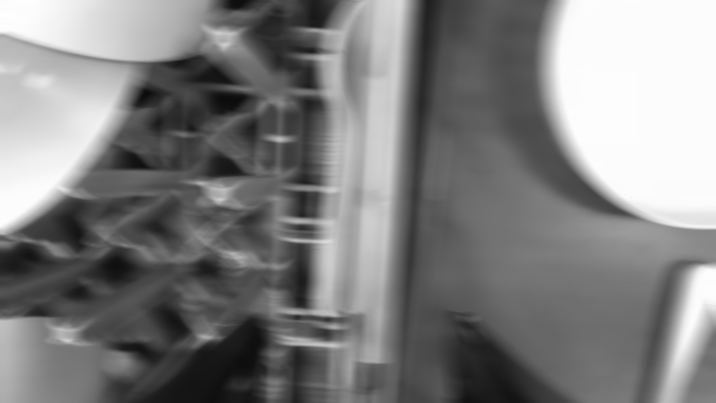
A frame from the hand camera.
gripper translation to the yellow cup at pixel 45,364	Left 5.2 inches, down 2.2 inches, forward 1.4 inches.
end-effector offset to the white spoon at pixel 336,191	Left 0.4 inches, up 0.1 inches, forward 3.2 inches.
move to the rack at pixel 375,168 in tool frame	Right 0.2 inches, up 1.2 inches, forward 1.6 inches.
